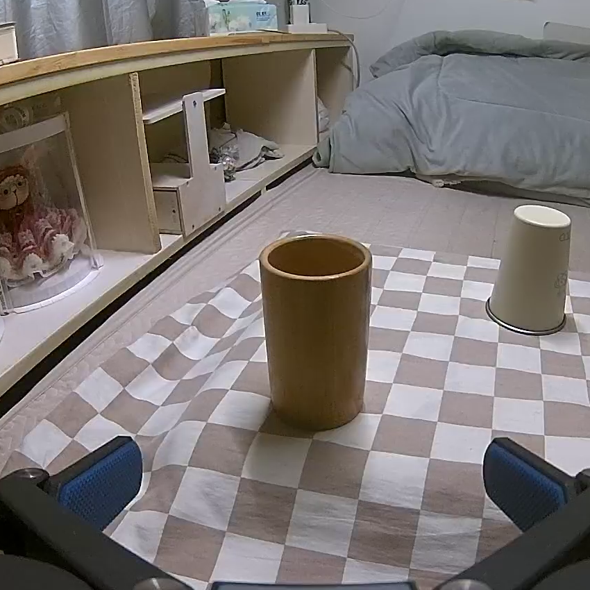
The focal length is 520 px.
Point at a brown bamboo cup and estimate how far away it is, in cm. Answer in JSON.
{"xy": [316, 332], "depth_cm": 31.9}
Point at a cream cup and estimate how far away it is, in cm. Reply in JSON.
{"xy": [533, 269], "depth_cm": 44.0}
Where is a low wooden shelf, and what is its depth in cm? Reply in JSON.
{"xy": [71, 57], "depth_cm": 45.3}
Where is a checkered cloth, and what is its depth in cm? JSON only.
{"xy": [453, 405], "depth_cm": 37.7}
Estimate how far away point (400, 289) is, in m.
0.533
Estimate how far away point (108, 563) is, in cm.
6.5
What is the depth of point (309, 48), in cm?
112.4
